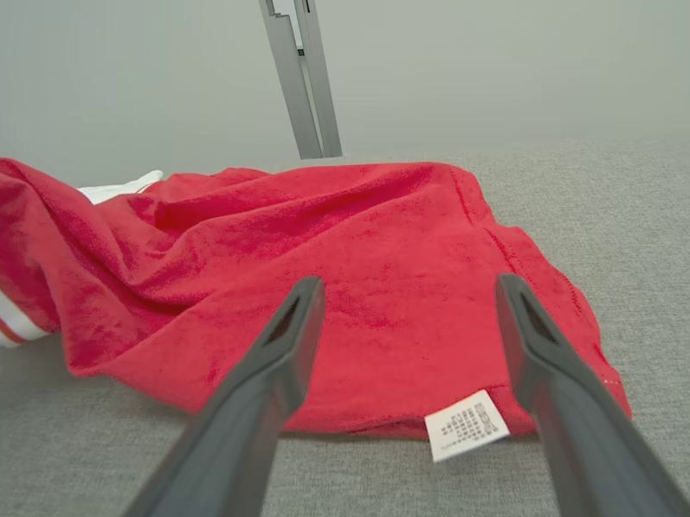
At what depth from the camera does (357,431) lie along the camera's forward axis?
183 mm

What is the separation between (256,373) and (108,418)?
17.1 cm

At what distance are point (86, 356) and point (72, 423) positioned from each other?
0.042 metres

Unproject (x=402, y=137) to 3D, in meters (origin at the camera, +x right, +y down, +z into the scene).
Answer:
(0.097, -0.205, 0.715)

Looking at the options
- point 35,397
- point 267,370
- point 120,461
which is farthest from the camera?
point 35,397

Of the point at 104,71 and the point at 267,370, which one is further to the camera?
the point at 104,71

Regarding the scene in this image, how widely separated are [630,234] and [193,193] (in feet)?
0.922

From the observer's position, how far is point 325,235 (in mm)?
235

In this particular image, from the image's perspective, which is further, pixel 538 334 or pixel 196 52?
pixel 196 52

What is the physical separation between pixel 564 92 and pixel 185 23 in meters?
0.591

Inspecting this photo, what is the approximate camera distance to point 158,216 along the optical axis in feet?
0.902

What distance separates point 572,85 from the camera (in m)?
0.620

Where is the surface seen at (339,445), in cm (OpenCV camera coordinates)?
(-0.2, 7.9, 18.0)

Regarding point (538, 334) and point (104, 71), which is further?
point (104, 71)

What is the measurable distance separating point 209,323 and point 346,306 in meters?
0.065

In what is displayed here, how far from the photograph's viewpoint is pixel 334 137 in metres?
0.735

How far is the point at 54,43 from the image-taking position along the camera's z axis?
2.345ft

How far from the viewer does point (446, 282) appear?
0.685 ft

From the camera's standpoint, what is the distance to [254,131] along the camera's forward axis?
75.2cm

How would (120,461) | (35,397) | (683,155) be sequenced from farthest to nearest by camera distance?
(683,155) → (35,397) → (120,461)

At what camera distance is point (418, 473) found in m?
0.165

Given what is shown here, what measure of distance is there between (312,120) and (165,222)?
1.638 ft

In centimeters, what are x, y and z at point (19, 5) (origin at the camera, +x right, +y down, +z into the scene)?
(-50.2, -39.1, 68.7)
